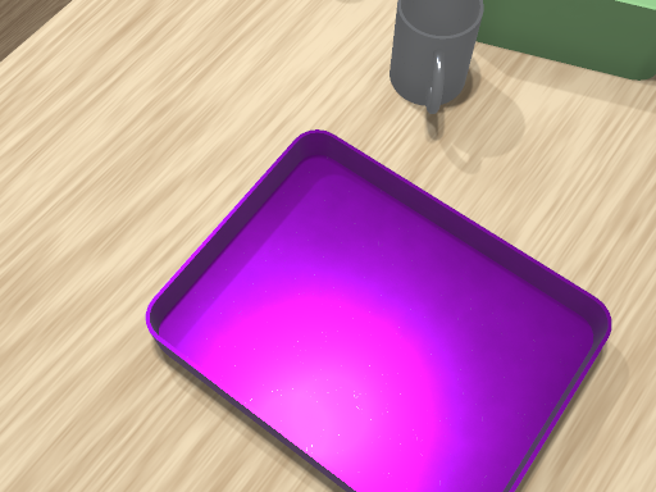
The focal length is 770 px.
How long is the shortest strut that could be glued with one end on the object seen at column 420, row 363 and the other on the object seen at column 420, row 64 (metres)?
0.070
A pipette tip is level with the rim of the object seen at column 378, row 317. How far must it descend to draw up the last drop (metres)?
0.036
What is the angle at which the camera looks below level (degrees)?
65
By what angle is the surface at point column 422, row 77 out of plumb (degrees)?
0
